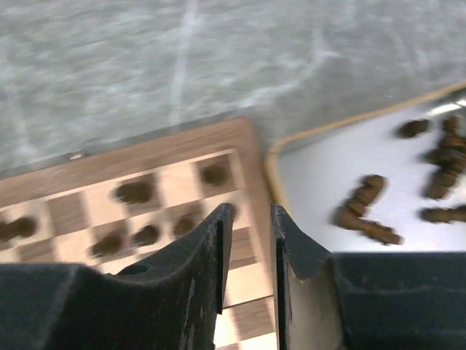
How much distance separates the camera from the board near x=60, y=195? Use metres. Digits only.
0.250
If the gripper were to line up with the board near x=60, y=195, would it shift left or right?
left
